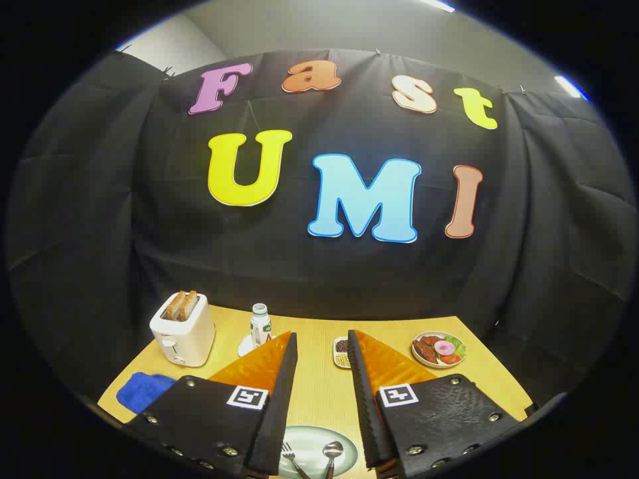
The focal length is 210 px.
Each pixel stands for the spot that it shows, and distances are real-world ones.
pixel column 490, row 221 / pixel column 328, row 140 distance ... 56.4 centimetres
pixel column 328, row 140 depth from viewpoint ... 45.4 centimetres
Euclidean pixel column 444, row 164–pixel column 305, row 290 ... 55.1 centimetres
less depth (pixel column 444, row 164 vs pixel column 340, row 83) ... Pixel column 340, row 83
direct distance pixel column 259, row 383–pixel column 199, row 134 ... 61.2 centimetres
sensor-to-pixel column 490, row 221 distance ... 51.7 centimetres
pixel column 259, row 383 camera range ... 7.4 centimetres
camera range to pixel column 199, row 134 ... 43.4 centimetres
